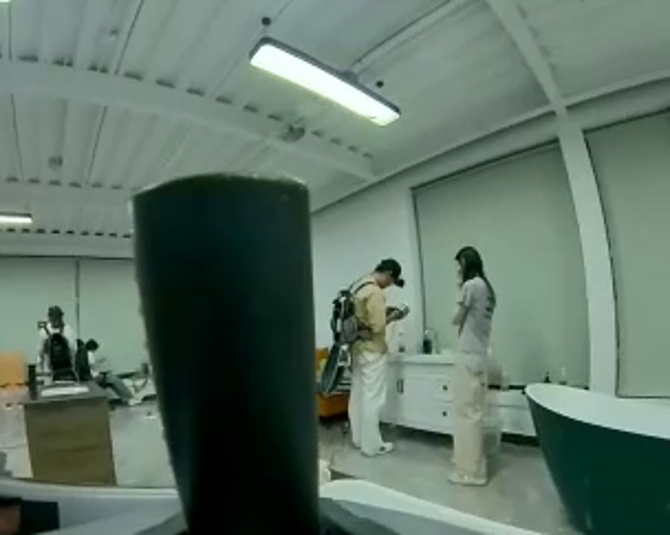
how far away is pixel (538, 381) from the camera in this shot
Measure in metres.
About 2.666 m.
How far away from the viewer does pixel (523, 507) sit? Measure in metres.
About 1.541 m.
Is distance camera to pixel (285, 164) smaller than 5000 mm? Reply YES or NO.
YES.
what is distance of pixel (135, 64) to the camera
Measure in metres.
About 1.914 m.
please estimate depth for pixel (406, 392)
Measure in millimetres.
About 2857 mm.
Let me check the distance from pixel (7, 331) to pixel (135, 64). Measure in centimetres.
About 448.6 cm.
